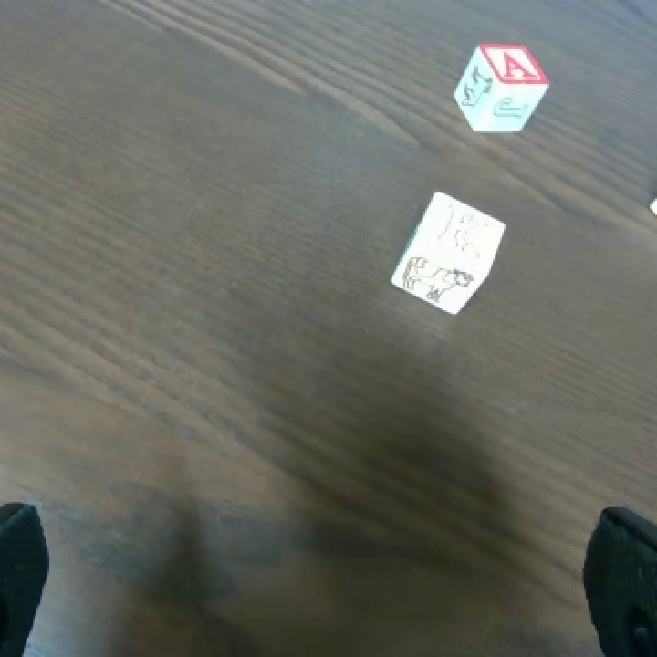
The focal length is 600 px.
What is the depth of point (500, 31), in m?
0.359
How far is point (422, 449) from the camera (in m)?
0.208
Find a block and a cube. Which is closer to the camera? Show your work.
Block: pixel (502, 84), depth ≈ 28.0 cm
Cube: pixel (446, 263), depth ≈ 21.9 cm
Compare the depths: 21.9 < 28.0
Answer: cube
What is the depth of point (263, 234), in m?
0.240
